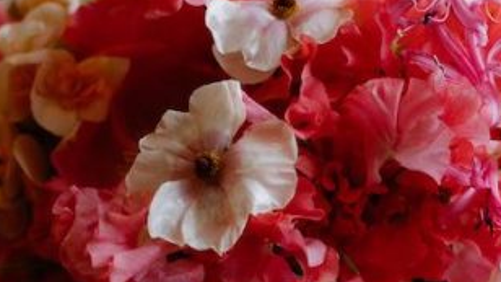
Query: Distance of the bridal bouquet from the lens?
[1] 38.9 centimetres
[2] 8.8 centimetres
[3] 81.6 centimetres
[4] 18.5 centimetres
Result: 3
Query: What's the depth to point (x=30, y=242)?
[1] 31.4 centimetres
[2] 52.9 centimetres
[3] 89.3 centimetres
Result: 3
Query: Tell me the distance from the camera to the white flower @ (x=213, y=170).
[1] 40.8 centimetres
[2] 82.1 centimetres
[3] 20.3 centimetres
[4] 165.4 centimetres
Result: 2
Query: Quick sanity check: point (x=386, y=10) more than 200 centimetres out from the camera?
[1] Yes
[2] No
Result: 2
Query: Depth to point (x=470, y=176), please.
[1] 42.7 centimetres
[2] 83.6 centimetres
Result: 2
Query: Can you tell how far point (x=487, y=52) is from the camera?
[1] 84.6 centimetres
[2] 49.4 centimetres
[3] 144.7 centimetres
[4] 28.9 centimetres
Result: 1
